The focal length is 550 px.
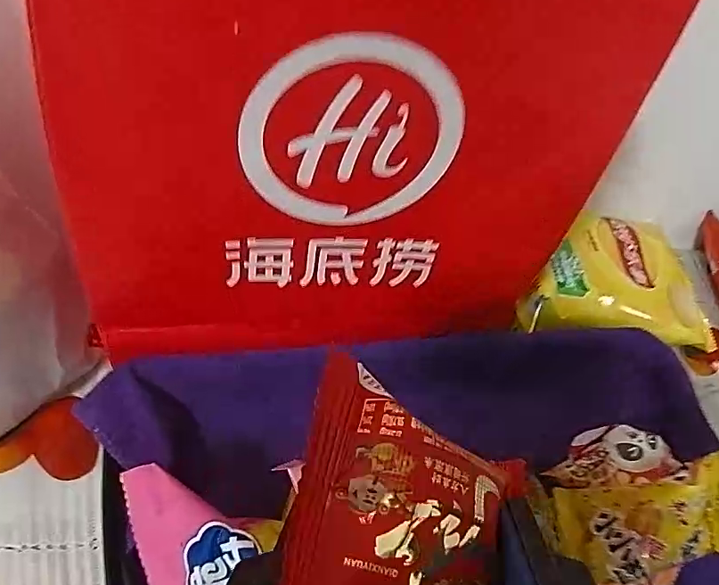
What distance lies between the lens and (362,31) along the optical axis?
0.167 meters

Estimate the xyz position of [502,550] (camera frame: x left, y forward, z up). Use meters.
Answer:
(-0.028, 0.097, -0.051)

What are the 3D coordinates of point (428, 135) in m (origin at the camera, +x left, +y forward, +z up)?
(-0.025, 0.203, 0.060)

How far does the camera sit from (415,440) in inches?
4.03

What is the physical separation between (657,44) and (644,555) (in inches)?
8.02

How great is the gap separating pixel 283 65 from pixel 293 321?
131 millimetres

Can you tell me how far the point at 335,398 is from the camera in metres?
0.105

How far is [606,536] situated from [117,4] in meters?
0.267

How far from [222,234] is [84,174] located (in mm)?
63

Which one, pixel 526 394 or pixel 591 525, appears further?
pixel 526 394

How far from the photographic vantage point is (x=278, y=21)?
0.159 m

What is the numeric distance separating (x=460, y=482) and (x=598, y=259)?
0.971ft

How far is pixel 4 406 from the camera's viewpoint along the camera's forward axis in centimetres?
23.1

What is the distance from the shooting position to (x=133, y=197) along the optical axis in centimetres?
19.7

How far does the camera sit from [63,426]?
0.258m

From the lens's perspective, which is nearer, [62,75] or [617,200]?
[62,75]

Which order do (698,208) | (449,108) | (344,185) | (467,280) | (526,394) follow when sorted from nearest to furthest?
(449,108) → (344,185) → (467,280) → (526,394) → (698,208)

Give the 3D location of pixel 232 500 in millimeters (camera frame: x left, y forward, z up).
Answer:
(62, 245, -98)

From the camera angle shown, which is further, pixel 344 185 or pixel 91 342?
pixel 91 342

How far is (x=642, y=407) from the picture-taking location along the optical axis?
1.010ft

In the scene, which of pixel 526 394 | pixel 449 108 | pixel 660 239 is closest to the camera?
pixel 449 108

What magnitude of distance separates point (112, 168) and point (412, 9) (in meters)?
0.117

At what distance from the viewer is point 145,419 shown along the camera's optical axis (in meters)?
0.234
